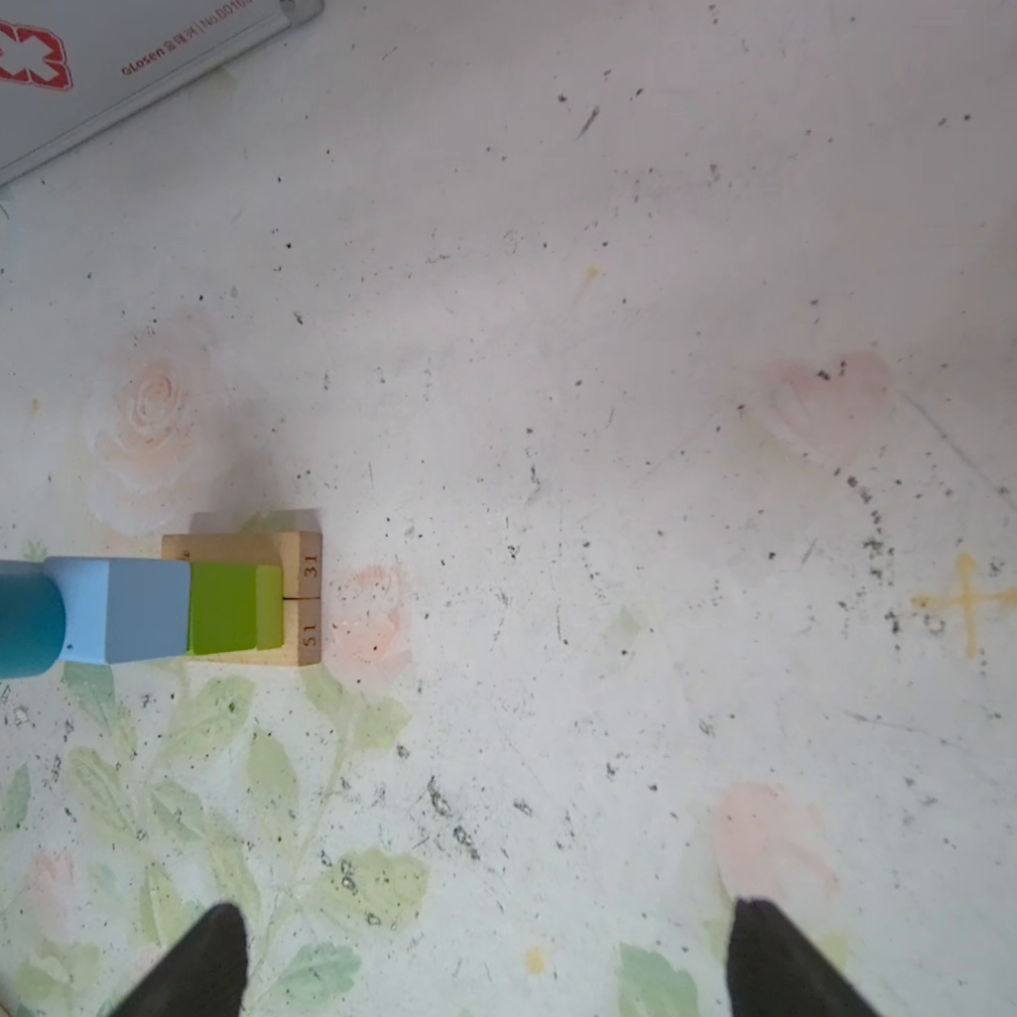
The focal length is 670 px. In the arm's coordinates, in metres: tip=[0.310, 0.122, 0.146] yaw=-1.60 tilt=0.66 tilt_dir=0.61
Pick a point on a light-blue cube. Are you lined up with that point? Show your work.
Light-blue cube: at (127, 596)
Where the gripper would land if lowered straight down: (658, 743)
Gap right in the image ≈ -0.140 m
Gap up in the image ≈ 0.046 m
Image right, in the arm's axes = (cos(yaw), sin(yaw)) = (cos(-1.60), sin(-1.60)) = (-0.029, -1.000)
Image up, in the arm's axes = (-sin(yaw), cos(yaw)) = (1.000, -0.029)
Move = gap right × image right + gap up × image up = -0.140 × (-0.029, -1.000) + 0.046 × (1.000, -0.029) = (0.050, 0.139) m
Goal = tip + move = (0.310, 0.122) + (0.050, 0.139) = (0.360, 0.261) m
Distance to move = √(0.050² + 0.139²) = 0.148 m
Lined up (within 0.02 m)? 0.148 ≥ 0.02, so no
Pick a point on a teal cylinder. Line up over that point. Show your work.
Teal cylinder: at (22, 605)
Where the gripper would land if lowered straight down: (658, 743)
Gap right in the image ≈ -0.158 m
Gap up in the image ≈ 0.043 m
Image right, in the arm's axes = (cos(yaw), sin(yaw)) = (cos(-1.60), sin(-1.60)) = (-0.029, -1.000)
Image up, in the arm's axes = (-sin(yaw), cos(yaw)) = (1.000, -0.029)
Move = gap right × image right + gap up × image up = -0.158 × (-0.029, -1.000) + 0.043 × (1.000, -0.029) = (0.048, 0.157) m
Goal = tip + move = (0.310, 0.122) + (0.048, 0.157) = (0.358, 0.279) m
Distance to move = √(0.048² + 0.157²) = 0.164 m
Lined up to begin with (within 0.02 m)? 0.164 ≥ 0.02, so no
